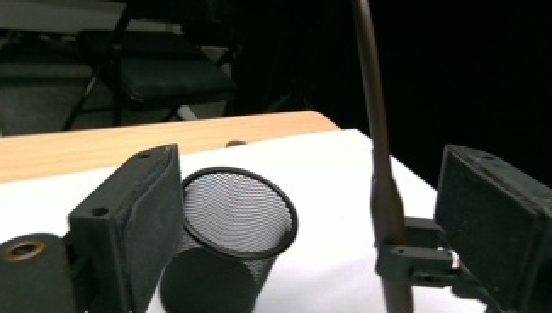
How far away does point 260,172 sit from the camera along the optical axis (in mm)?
475

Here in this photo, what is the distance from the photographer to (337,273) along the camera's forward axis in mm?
376

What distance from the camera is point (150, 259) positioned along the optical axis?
0.08m

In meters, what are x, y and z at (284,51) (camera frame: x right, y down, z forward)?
(0.035, -0.417, 1.489)

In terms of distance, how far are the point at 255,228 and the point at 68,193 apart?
18.5 centimetres

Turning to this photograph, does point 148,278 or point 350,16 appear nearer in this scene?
point 148,278

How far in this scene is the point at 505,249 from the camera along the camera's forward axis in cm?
7.9

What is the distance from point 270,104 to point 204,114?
36.3 cm

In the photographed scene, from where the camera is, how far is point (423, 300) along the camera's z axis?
1.254ft

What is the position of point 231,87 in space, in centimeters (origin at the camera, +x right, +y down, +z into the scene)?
(-14.2, -22.3, 121.2)

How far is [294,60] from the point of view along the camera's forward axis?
153.1 centimetres

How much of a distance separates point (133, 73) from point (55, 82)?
854mm

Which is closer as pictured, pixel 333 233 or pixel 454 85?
pixel 333 233

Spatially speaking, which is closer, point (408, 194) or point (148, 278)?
point (148, 278)

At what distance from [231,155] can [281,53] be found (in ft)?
3.54

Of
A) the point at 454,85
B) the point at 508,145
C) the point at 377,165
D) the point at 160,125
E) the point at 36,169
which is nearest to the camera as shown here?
the point at 377,165

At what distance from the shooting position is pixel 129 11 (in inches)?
34.27

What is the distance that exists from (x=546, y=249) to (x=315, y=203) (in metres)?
0.39

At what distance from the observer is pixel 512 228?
7.7 centimetres

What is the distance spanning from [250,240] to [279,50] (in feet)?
4.14

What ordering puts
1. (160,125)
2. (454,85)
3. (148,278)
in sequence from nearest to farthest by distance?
(148,278)
(160,125)
(454,85)

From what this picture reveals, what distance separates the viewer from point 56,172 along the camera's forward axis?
15.36 inches

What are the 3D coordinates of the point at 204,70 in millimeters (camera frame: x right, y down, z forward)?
(-230, -277, 1213)
